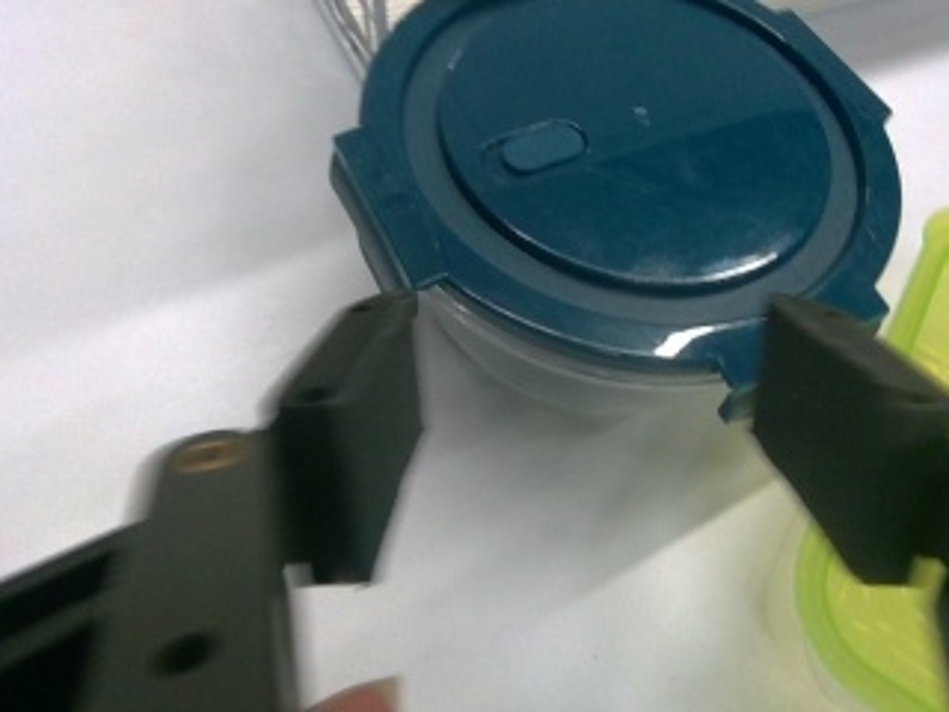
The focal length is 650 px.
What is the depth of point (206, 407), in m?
0.190
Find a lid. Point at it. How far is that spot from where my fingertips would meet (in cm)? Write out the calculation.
Where the fingertips would meet: at (603, 367), depth ≈ 11.2 cm
Lid: at (612, 167), depth ≈ 16.4 cm
Ahead = object depth − fingertip depth = 16.4 − 11.2 = 5.2 cm
Right of the fingertips ≈ 0.7 cm
Down from the fingertips ≈ -5.0 cm
Straight-line distance = √(ahead² + right² + down²) = √(5.2² + 0.7² + (-5.0)²) = 7.2 cm
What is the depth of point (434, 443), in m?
0.195
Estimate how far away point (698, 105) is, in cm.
17.9
